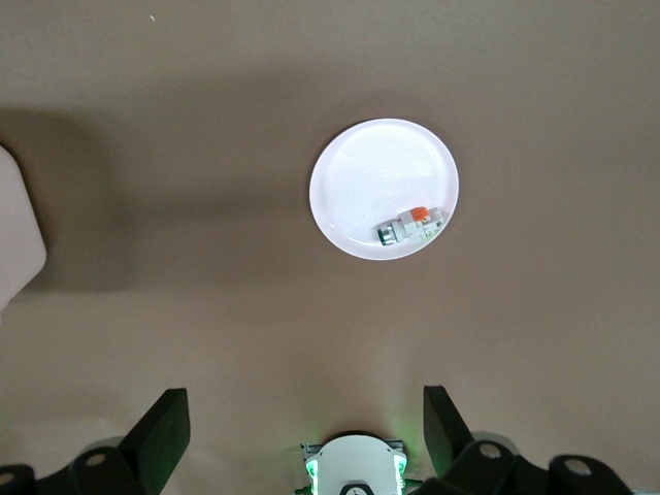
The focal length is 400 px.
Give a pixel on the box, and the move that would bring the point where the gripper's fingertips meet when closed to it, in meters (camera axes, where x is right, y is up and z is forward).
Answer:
(15, 236), offset (-0.365, 0.075, 0.305)

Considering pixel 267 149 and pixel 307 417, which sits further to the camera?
pixel 307 417

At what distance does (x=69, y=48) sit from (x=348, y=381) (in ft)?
1.920

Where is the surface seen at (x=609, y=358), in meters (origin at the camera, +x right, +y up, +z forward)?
(0.450, -0.177, 0.641)

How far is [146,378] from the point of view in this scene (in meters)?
0.658

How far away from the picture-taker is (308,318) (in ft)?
1.971

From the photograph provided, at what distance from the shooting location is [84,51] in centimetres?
43.4

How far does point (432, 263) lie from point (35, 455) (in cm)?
81.4

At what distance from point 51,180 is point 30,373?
358 millimetres

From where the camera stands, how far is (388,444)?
73.0 cm

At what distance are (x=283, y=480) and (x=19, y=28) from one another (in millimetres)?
817

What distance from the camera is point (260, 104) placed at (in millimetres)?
462

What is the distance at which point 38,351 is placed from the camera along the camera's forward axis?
2.069 ft

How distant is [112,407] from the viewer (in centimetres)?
68.8

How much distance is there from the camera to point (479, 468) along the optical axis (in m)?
0.097

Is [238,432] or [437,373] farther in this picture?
[238,432]

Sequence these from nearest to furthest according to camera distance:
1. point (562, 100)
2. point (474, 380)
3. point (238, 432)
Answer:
point (562, 100), point (474, 380), point (238, 432)

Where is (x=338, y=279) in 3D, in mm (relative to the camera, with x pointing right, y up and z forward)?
(9, -44, 570)
